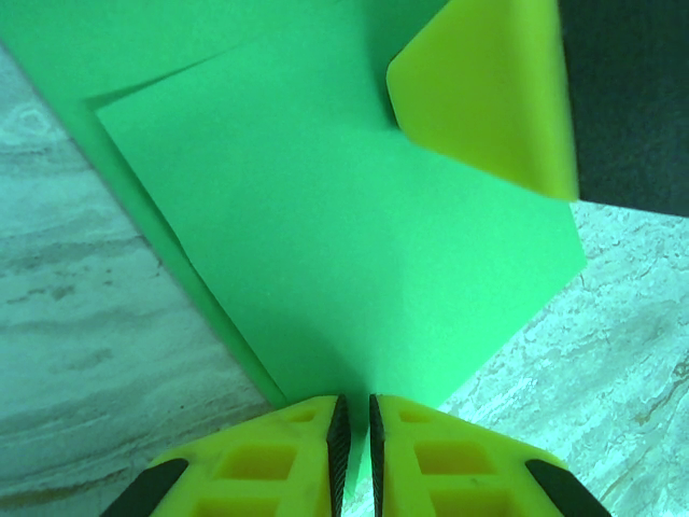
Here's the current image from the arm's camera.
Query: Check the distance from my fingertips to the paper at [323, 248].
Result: 3.8 centimeters.
